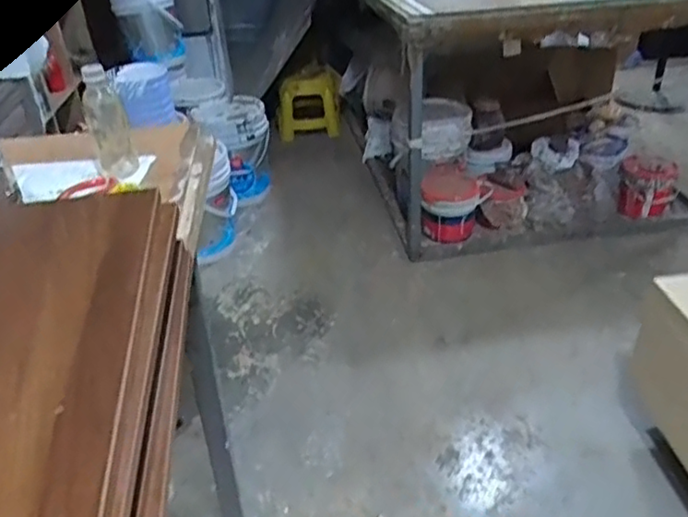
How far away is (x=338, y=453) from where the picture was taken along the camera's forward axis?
155.7 centimetres

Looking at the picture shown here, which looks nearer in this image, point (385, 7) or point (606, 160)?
point (385, 7)

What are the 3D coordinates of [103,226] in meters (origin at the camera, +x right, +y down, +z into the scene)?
(-0.246, -0.033, 0.644)

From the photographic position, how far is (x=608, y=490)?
4.491ft

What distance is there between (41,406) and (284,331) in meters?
1.503

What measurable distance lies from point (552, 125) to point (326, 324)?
3.964 ft

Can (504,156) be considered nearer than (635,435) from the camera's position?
No

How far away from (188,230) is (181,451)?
2.769 ft

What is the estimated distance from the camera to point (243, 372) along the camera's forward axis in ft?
5.748

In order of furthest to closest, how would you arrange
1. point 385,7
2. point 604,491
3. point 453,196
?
point 453,196 > point 385,7 > point 604,491

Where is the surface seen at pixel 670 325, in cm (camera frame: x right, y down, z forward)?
(75.5, 15.5, 145.9)

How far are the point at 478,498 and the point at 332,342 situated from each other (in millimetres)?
622

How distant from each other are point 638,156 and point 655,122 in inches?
11.67

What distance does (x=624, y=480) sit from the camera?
1.378 meters

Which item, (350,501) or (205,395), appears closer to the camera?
(205,395)

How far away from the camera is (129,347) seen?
0.487m

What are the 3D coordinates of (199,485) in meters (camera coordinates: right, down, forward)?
(-0.334, 0.523, 1.455)

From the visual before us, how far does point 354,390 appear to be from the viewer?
1.721 m

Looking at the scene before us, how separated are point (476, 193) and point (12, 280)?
6.242 ft

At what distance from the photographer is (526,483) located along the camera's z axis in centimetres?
143.3

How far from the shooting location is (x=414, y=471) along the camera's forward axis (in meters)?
1.513

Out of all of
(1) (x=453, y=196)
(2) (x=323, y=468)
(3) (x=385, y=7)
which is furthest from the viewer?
(1) (x=453, y=196)

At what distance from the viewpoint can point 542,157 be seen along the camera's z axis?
2455 millimetres
